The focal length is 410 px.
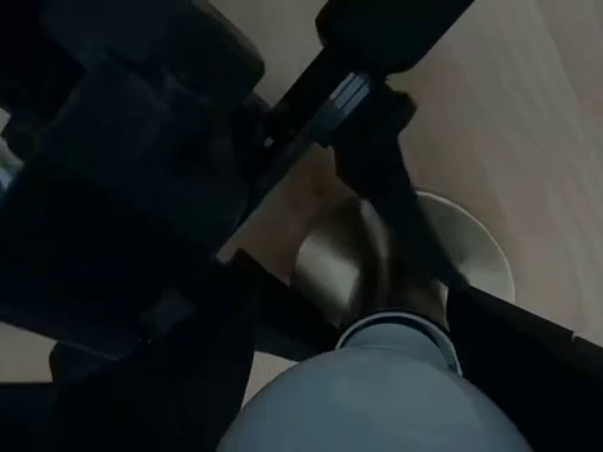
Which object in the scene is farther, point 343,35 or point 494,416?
point 343,35

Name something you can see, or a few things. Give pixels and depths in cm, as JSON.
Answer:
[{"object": "bulb", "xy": [372, 402], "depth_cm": 6.2}]

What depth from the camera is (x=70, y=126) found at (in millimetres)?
80

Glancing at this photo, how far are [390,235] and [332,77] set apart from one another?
96mm

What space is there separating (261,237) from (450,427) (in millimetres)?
163

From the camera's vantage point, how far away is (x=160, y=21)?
84mm

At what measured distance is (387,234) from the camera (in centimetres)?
19.4

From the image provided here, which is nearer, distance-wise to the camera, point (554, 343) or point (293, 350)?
point (554, 343)

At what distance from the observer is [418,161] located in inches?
7.66

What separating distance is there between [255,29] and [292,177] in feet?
0.25

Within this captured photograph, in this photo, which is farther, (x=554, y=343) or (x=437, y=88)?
(x=437, y=88)

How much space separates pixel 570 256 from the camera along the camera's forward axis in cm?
18.3

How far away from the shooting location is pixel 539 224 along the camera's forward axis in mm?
185

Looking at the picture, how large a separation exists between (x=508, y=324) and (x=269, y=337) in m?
0.09

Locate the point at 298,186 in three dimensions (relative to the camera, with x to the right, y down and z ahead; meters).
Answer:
(-0.001, -0.020, 0.207)

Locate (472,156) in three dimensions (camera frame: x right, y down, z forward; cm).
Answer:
(8.0, -3.3, 18.9)

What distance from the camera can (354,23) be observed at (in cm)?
10.8

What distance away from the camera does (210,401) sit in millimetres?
73
